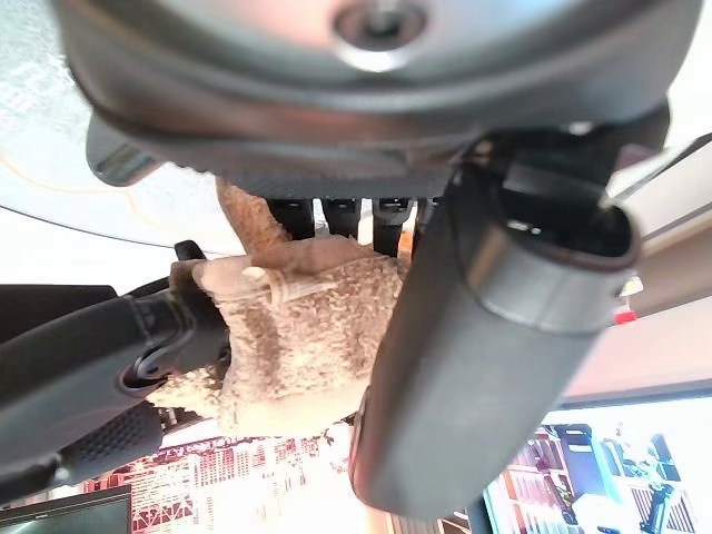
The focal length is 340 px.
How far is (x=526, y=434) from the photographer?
0.238 feet

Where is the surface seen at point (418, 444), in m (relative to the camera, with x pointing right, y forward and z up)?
(0.011, 0.078, -0.038)

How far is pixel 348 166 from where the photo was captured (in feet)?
0.22

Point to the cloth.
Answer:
(299,334)

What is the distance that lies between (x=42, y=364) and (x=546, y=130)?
0.512ft

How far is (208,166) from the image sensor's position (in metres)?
0.07

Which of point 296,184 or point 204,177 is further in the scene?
point 204,177

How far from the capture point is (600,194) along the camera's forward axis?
5.6 cm

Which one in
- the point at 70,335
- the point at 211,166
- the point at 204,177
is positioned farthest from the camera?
the point at 204,177

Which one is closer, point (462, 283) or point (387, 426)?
point (462, 283)

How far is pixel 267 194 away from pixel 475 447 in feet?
0.25

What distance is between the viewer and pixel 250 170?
70 millimetres

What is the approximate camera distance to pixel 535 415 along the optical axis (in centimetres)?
6.9

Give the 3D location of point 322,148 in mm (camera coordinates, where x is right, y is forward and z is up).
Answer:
(-9, 62, 24)

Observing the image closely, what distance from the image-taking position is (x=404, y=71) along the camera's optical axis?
0.166 ft

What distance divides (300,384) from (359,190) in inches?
3.38

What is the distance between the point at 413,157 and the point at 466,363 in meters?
0.04

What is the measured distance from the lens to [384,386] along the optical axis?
0.08m
